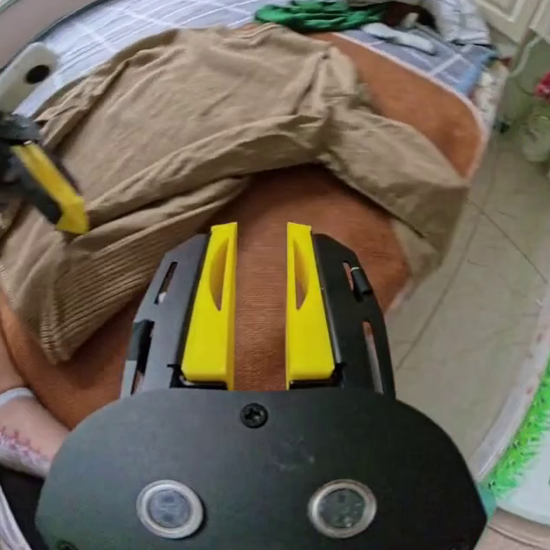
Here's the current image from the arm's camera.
Depth reading at the point at (x=383, y=38) (m)? Return JSON. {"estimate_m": 0.374}
In this picture, how far from the camera is the point at (x=479, y=145) (m)? Return JSON. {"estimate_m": 0.298}
How far would I have to move to get from the point at (x=383, y=38) to the point at (x=160, y=23) in a straight line (m)? Return JSON. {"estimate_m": 0.665}
Please report the distance between the lens and the point at (x=142, y=28). Report lengths in m. Return JSON. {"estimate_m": 0.422}
Could you tell me how far apart the point at (x=142, y=28) and the point at (x=461, y=69) really are (m)? Return JSON. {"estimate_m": 0.953}
how far is the point at (x=479, y=145) from the point at (x=160, y=232) in real life
Report lengths in m. Return JSON. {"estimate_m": 0.521}
Out of the point at (x=160, y=23) and the point at (x=461, y=69), which is closer in? Return JSON. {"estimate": "point at (x=461, y=69)"}
Which is more close to camera, the point at (x=160, y=232) or the point at (x=406, y=96)? Return JSON. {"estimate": "point at (x=160, y=232)"}
